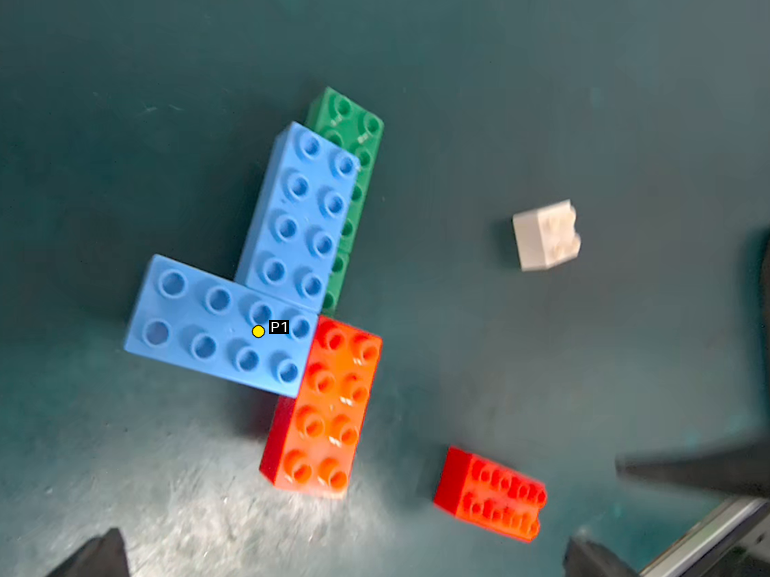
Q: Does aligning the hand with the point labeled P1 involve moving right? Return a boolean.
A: false
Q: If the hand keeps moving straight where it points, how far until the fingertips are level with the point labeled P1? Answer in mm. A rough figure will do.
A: 82 mm
